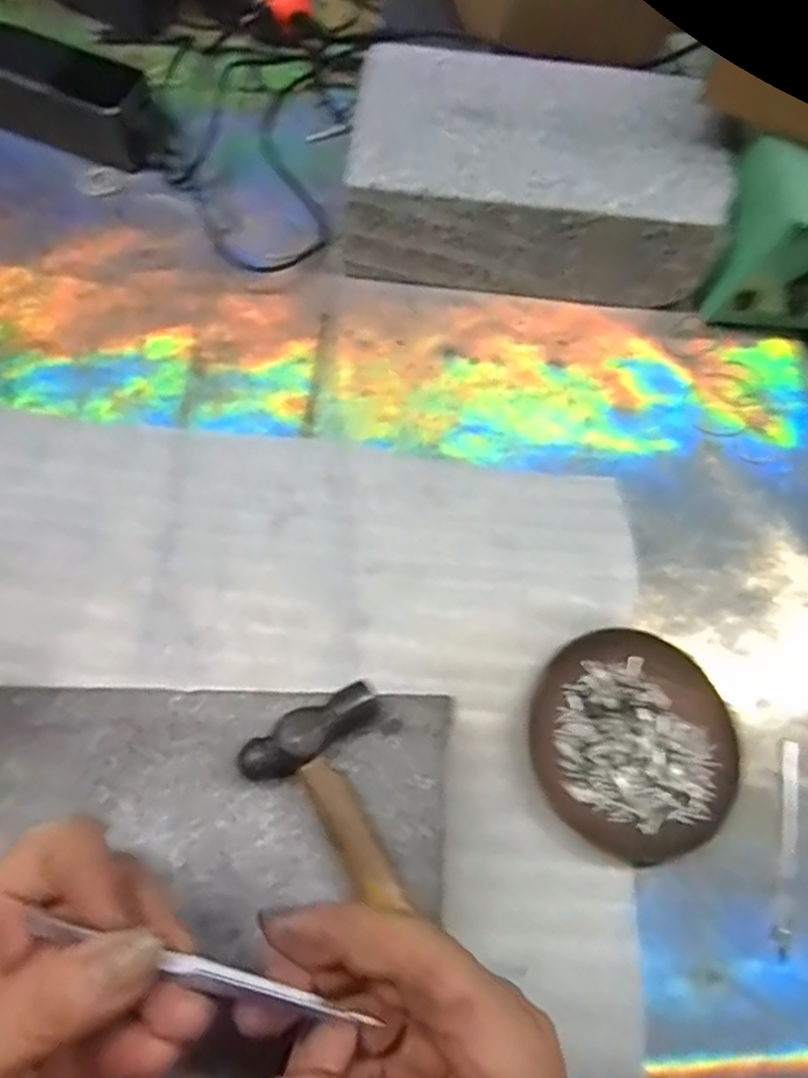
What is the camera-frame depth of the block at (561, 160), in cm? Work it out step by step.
Opposite edges: (348, 158), (731, 201)
True span across the line of sight ≈ 27.3 cm
Apparent span = √((731 − 348)² + (201 − 158)²) = 385 px
Focal length ≈ 690 px
Distance from the camera = focal length × true span ÷ apparent span = 690 × 27.3 ÷ 385 = 48.9 cm
